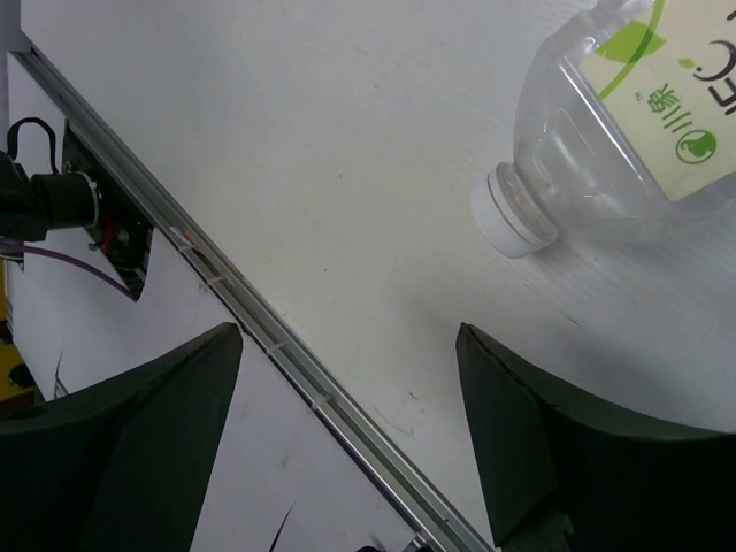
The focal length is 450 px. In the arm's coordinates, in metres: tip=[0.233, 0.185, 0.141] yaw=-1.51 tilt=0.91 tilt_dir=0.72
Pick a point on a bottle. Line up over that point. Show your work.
Bottle: at (625, 131)
Going straight down, the gripper lands at: (502, 274)
Gap right in the image: about 0.066 m
Gap up in the image: about 0.064 m
Image right, in the arm's axes = (cos(yaw), sin(yaw)) = (cos(-1.51), sin(-1.51)) = (0.061, -0.998)
Image up, in the arm's axes = (-sin(yaw), cos(yaw)) = (0.998, 0.061)
Move = gap right * image right + gap up * image up = 0.066 * (0.061, -0.998) + 0.064 * (0.998, 0.061) = (0.068, -0.062) m
Target = tip + move = (0.233, 0.185) + (0.068, -0.062) = (0.301, 0.123) m
Distance to move = sqrt(0.068^2 + (-0.062)^2) = 0.092 m
Lined up before the move (within 0.02 m)? 0.092 >= 0.02, so no
